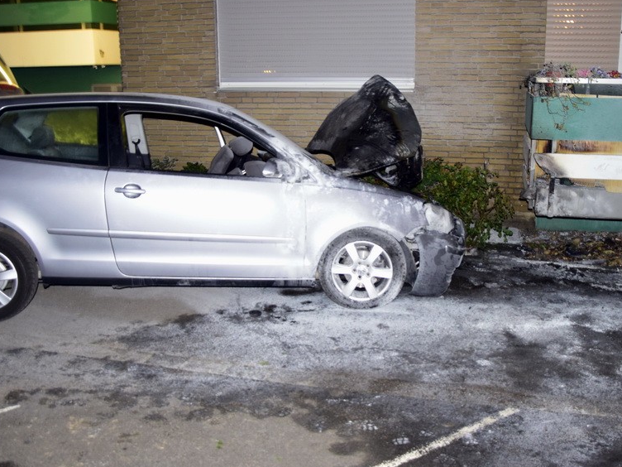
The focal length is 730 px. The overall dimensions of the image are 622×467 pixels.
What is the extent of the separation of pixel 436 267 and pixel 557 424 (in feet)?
7.17

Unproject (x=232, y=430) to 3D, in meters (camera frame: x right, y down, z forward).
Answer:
(-0.47, 1.18, 4.38)

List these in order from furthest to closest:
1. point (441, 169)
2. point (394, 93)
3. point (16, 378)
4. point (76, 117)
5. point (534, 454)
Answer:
1. point (441, 169)
2. point (394, 93)
3. point (76, 117)
4. point (16, 378)
5. point (534, 454)

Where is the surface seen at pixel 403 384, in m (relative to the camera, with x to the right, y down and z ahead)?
(0.63, 1.03, 4.94)

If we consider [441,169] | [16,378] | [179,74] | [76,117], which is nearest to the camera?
[16,378]

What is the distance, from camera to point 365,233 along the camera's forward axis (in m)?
6.17

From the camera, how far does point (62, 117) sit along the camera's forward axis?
20.1 ft

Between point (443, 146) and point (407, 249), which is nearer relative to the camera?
point (407, 249)

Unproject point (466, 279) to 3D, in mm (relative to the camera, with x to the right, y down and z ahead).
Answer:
(1587, 470, 7366)

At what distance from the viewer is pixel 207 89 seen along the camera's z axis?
10501 mm

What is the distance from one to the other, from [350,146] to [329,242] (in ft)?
3.62

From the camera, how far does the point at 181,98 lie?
6.28m

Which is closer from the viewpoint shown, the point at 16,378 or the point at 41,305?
the point at 16,378

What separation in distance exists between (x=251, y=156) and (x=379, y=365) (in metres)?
2.76

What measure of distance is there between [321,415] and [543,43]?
6.50 metres

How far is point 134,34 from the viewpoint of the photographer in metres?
10.7

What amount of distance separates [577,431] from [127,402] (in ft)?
9.26

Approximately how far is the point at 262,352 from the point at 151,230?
1.39 m

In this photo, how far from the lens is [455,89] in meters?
9.51

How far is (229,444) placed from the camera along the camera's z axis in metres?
4.23

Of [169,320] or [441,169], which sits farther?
[441,169]

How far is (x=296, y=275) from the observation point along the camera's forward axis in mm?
6195

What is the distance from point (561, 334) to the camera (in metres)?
5.83
